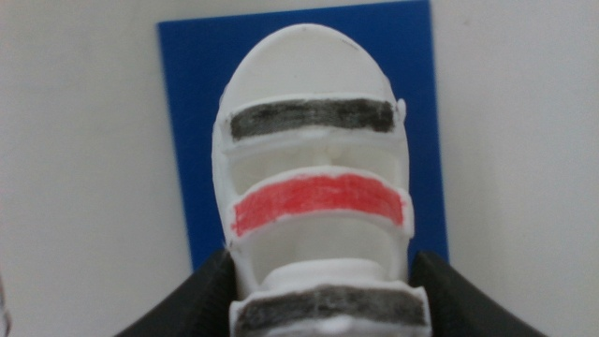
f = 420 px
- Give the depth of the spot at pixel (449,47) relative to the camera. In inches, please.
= 6.6
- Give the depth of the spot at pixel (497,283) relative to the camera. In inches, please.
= 7.3
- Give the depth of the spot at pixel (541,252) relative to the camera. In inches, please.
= 7.4
